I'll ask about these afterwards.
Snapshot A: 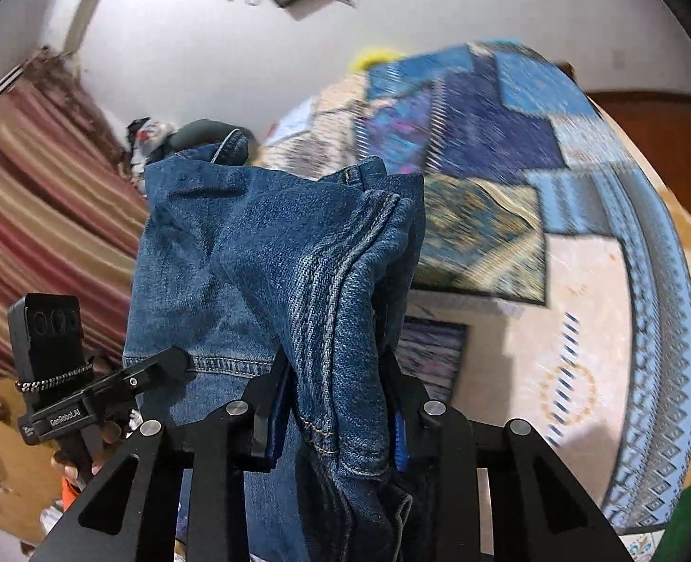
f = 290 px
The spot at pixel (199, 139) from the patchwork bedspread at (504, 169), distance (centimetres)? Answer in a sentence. The segment joining the spot at pixel (199, 139) and the patchwork bedspread at (504, 169) has a length of 155.2cm.
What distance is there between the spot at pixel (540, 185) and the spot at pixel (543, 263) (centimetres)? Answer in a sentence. Taking depth into account, the spot at pixel (540, 185) and the spot at pixel (543, 263) are 13.2cm apart.
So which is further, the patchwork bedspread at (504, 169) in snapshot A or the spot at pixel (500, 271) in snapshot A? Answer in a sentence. Of the patchwork bedspread at (504, 169) in snapshot A and the spot at pixel (500, 271) in snapshot A, the more remote from the camera is the patchwork bedspread at (504, 169) in snapshot A.
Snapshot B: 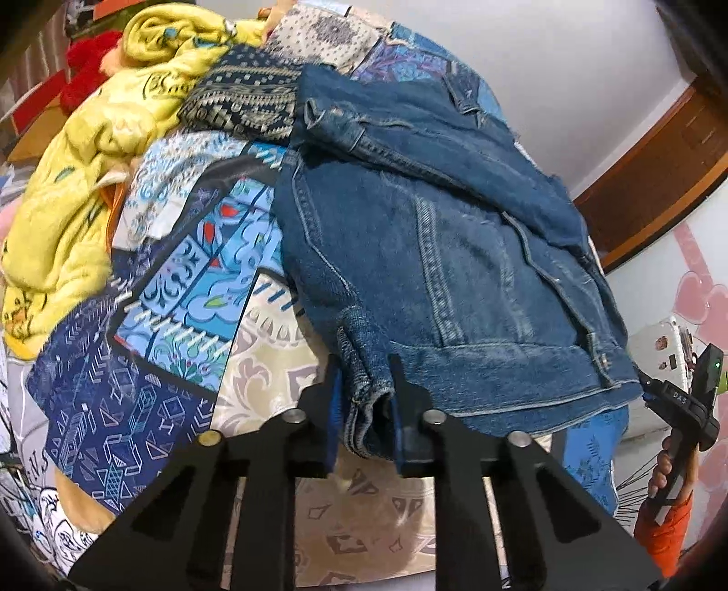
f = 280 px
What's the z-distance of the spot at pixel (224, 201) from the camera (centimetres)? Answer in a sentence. Looking through the camera, the spot at pixel (224, 201) is about 22.1cm away.
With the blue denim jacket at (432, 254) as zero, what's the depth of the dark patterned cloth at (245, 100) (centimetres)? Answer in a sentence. In this image, the dark patterned cloth at (245, 100) is behind the blue denim jacket at (432, 254) by roughly 7.3cm.
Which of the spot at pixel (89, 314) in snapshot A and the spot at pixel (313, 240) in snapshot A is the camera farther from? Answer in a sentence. Measured from the camera, the farther of the spot at pixel (89, 314) in snapshot A and the spot at pixel (313, 240) in snapshot A is the spot at pixel (89, 314) in snapshot A.
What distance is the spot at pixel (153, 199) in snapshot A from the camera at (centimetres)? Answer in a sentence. In camera coordinates, the spot at pixel (153, 199) in snapshot A has a depth of 15.3cm.
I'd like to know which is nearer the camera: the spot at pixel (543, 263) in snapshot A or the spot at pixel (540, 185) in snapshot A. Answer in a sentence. Comparing the spot at pixel (543, 263) in snapshot A with the spot at pixel (540, 185) in snapshot A, the nearer to the camera is the spot at pixel (543, 263) in snapshot A.
